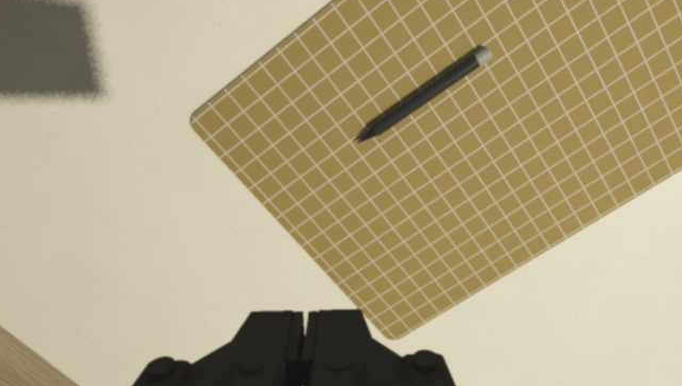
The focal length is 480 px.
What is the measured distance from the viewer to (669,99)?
1.150 feet

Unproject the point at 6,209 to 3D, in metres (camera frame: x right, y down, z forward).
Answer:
(-0.261, 0.013, 0.397)

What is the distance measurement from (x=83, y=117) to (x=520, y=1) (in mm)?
321

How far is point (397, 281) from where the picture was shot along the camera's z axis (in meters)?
0.42

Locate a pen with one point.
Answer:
[429,93]

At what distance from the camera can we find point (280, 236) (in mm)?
404

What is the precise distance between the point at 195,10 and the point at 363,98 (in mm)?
128

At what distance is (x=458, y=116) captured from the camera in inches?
14.11

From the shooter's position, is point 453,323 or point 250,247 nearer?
point 250,247

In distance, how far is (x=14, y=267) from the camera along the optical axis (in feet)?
1.37

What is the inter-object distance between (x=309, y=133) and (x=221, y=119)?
0.211ft

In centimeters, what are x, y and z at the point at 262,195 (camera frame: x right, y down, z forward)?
(-6.1, 0.2, 38.6)

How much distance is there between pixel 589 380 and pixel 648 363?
0.06 metres

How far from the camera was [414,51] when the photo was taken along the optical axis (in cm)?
34.1

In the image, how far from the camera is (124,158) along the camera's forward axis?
37.9 centimetres

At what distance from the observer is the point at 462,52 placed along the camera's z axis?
0.34 metres
